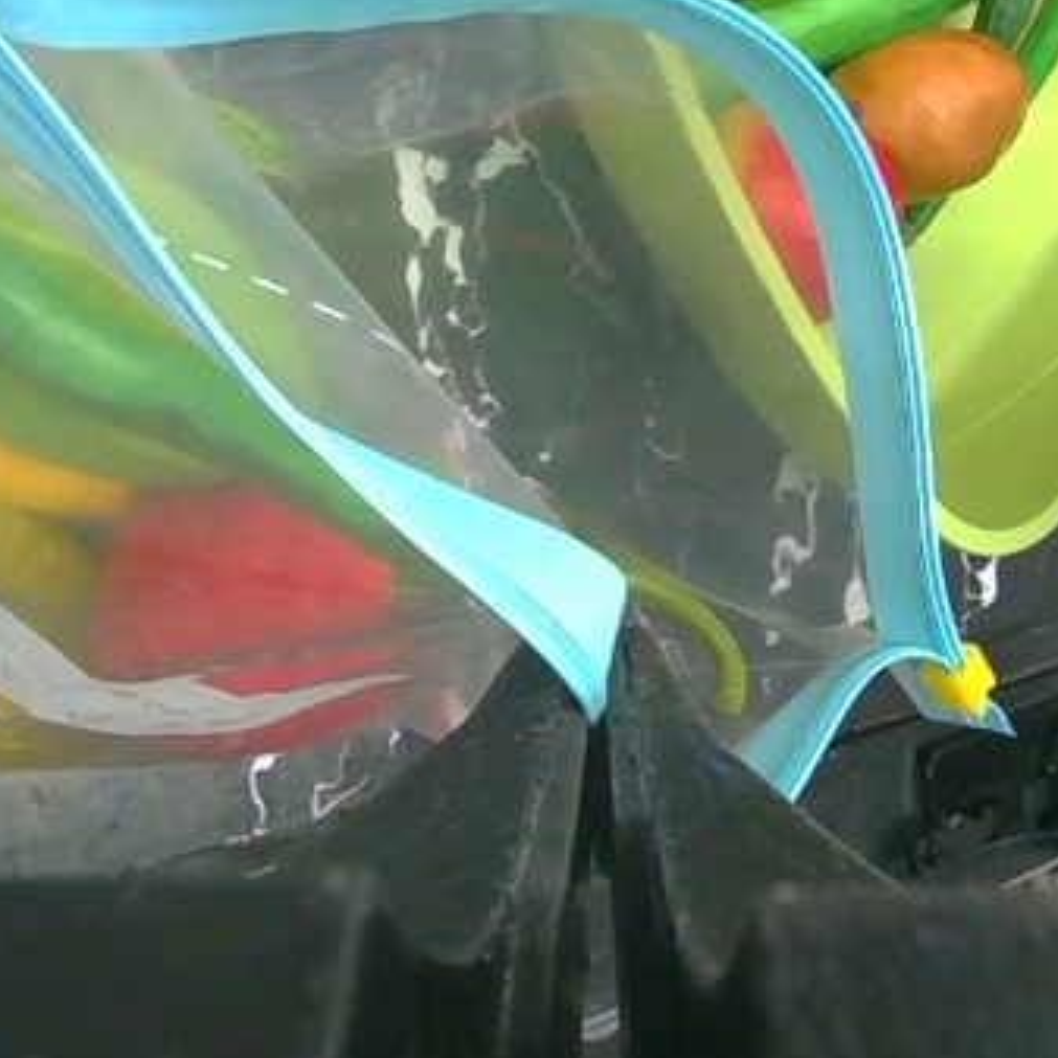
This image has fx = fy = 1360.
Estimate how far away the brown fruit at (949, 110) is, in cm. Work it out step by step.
True size ~ 5.3 cm
Edges: (903, 38), (988, 170)
Size in pixels = sqrt((988 - 903)**2 + (170 - 38)**2) = 157 px
Depth = focal length * true size / size in pixels = 1360 * 5.3 / 157 = 45.9 cm
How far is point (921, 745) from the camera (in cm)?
55.7
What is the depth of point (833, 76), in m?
0.459
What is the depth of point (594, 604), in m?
0.119
